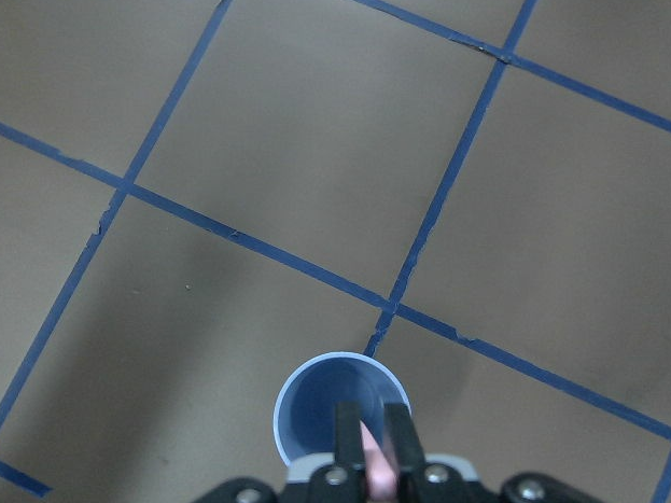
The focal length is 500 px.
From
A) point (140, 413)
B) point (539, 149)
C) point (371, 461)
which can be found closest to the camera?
point (371, 461)

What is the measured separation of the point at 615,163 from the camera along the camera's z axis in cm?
41.7

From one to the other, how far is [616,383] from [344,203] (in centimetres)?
25.7

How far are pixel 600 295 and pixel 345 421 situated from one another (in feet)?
1.083

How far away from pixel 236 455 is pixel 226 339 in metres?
0.087

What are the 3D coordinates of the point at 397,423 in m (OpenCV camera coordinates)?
(0.018, 0.049, 0.142)

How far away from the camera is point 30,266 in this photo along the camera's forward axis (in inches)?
15.93

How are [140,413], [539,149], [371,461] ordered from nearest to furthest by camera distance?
[371,461] < [140,413] < [539,149]

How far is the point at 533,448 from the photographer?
0.382 m

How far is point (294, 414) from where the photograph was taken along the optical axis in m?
0.332

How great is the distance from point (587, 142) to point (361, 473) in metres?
0.391

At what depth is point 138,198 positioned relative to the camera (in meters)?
0.413

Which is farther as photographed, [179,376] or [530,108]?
[530,108]

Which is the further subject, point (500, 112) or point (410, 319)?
point (500, 112)

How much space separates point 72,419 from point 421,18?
43.7 centimetres

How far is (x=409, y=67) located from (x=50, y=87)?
30.9 cm

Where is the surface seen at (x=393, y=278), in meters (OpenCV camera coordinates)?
(0.047, 0.022, 0.402)

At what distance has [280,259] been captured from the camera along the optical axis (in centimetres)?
40.5

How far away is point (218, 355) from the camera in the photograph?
393 millimetres

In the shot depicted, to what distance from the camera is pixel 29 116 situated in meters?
0.424

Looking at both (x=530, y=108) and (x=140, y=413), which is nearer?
(x=140, y=413)

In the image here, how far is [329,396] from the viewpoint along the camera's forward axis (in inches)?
14.00

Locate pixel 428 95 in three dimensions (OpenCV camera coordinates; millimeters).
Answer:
(79, -133, 426)
